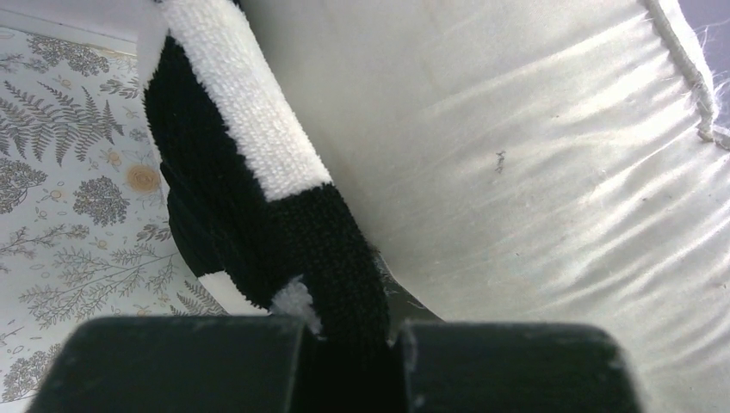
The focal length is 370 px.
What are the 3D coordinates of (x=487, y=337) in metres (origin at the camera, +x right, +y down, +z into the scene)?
(0.011, 0.011, 0.033)

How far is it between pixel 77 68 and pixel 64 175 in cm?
14.7

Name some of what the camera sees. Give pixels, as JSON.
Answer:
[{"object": "pillow", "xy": [534, 155]}]

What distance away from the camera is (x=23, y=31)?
431mm

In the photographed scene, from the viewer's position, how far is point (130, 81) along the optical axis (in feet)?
1.690

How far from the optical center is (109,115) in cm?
48.3

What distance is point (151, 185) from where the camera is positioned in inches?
19.83

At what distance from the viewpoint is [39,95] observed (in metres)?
0.427

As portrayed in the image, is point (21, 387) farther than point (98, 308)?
No

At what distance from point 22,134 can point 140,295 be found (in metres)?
0.221

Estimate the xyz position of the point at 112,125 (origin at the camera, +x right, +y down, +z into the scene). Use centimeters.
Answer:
(-33.6, -11.2, 48.2)

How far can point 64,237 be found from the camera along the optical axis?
1.355ft

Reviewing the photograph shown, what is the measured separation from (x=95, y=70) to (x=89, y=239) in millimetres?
227

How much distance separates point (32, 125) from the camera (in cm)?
41.4

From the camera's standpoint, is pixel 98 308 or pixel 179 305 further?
pixel 179 305

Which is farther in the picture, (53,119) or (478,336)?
(53,119)

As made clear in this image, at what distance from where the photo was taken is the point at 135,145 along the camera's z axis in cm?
50.0

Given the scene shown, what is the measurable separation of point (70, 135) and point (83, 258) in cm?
15.0
